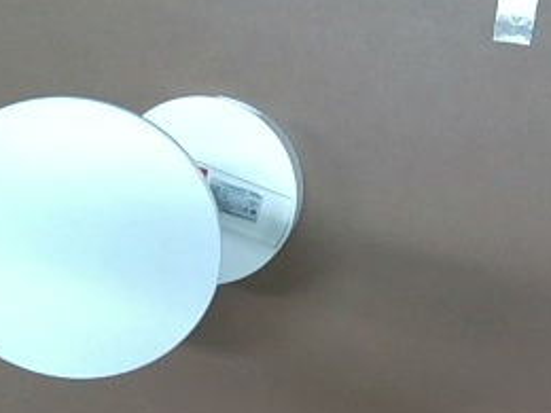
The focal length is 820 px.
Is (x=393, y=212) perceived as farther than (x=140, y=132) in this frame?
Yes

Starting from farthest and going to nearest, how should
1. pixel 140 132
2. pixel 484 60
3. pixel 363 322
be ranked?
pixel 363 322 → pixel 484 60 → pixel 140 132

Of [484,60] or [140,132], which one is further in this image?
[484,60]

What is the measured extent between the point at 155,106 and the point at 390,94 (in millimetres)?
146

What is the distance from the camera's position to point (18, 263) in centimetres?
34.1

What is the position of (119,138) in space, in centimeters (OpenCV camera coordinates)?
(-5.9, -2.5, 33.0)

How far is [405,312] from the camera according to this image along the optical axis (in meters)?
0.547

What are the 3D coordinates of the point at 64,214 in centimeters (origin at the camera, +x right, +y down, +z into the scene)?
(-8.2, 0.4, 33.6)

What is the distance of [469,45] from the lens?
518mm

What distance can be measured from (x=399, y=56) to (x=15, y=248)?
28.2cm

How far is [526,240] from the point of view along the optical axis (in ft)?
1.737

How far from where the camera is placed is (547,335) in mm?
536

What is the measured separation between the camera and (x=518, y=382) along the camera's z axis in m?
0.543

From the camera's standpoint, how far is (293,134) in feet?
1.772

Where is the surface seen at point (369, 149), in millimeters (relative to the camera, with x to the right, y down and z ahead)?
(62, -36, 535)

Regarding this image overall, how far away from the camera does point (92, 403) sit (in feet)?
1.923

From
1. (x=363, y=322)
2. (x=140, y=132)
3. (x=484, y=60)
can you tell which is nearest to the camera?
(x=140, y=132)

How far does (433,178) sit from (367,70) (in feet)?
0.264

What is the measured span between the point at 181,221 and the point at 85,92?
24.7 cm

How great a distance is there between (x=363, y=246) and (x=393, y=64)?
0.118m

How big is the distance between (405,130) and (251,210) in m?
0.112

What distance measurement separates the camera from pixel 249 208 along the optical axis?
52.6 centimetres
